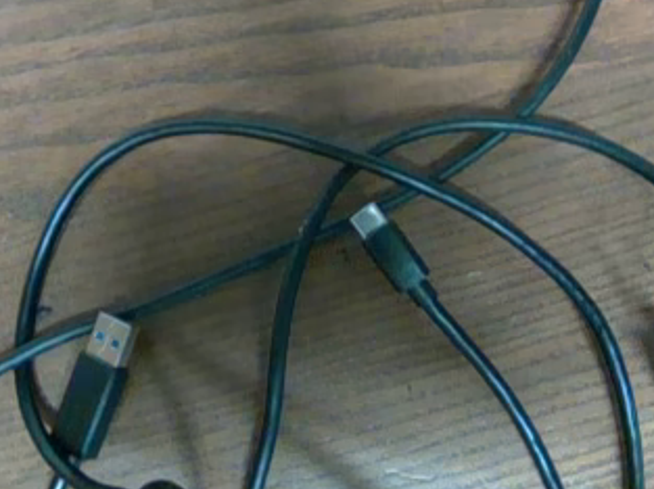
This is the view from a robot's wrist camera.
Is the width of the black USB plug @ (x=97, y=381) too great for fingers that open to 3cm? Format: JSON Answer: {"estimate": false}
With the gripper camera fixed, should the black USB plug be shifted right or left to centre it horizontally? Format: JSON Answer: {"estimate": "right"}
